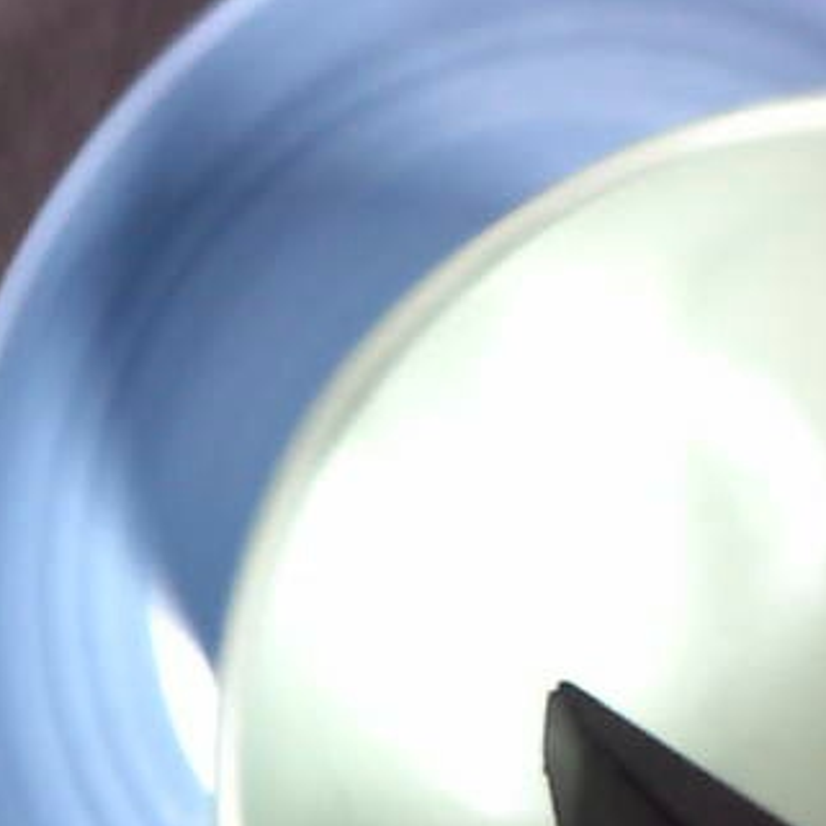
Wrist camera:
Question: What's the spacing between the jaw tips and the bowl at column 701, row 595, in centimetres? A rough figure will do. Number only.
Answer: 10

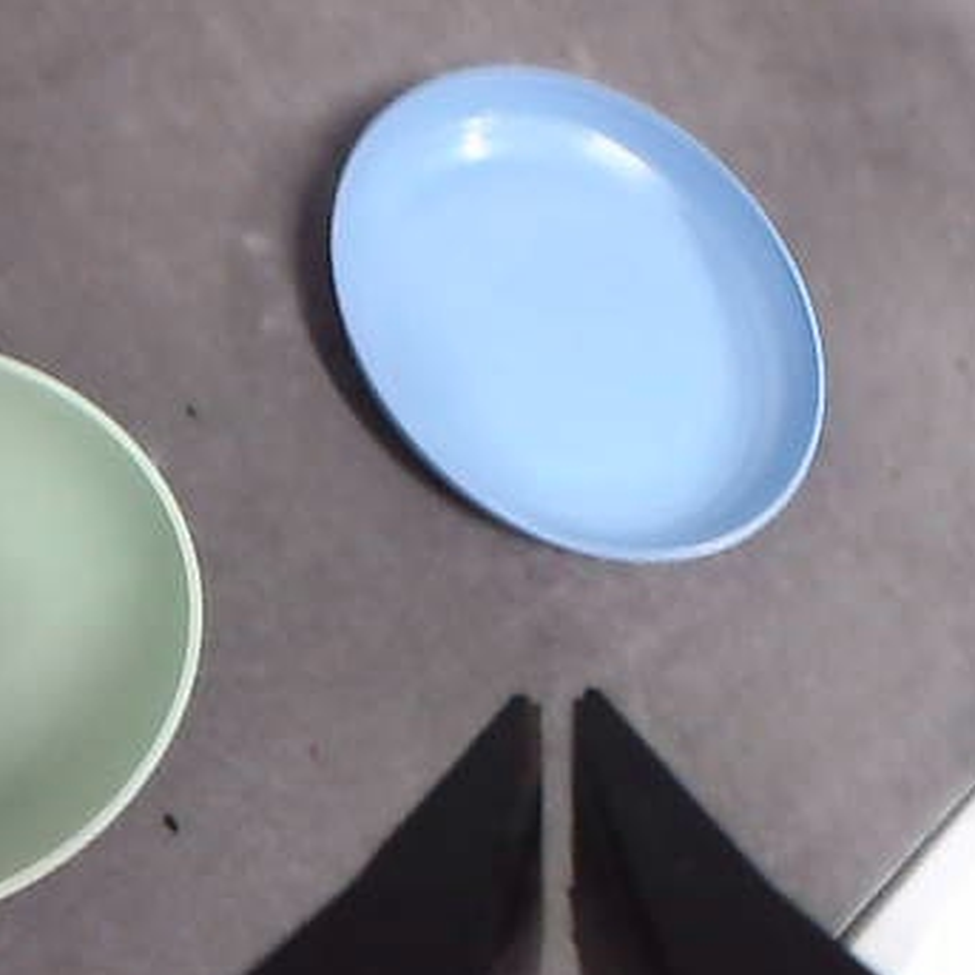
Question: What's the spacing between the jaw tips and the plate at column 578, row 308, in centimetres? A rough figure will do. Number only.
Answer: 37

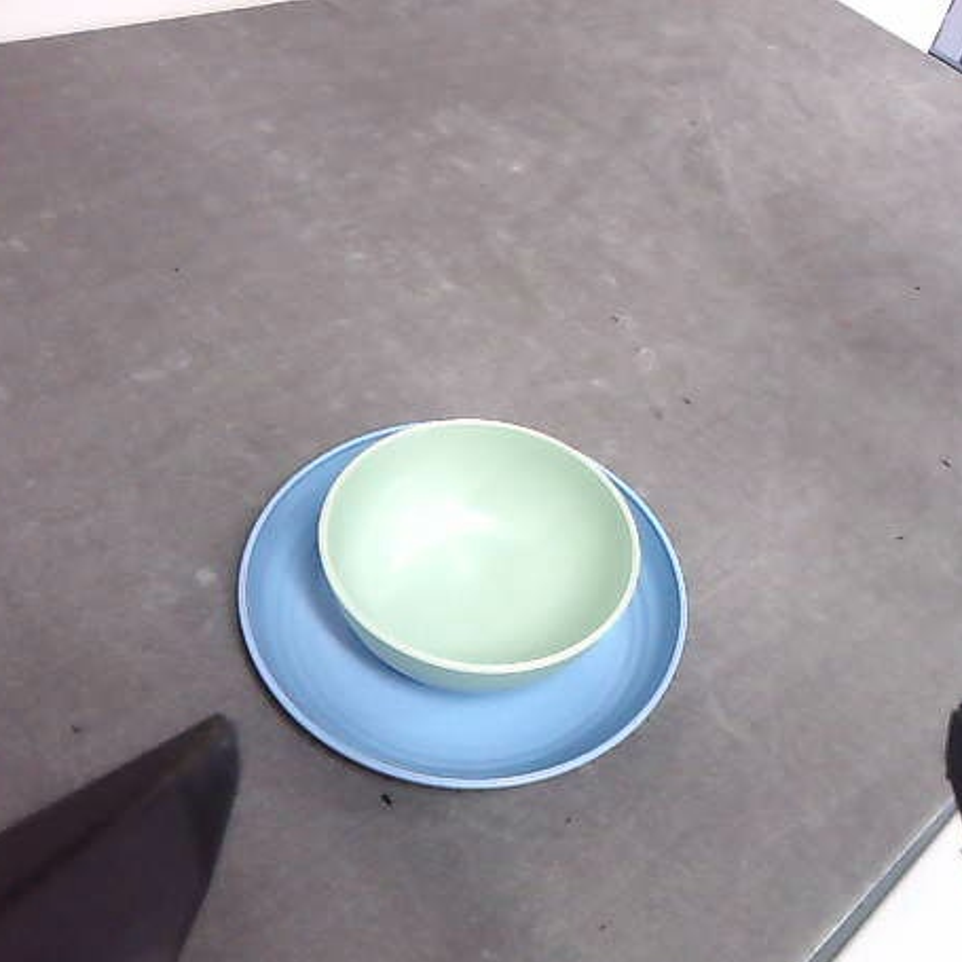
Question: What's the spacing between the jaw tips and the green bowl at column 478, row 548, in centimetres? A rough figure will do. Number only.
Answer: 36

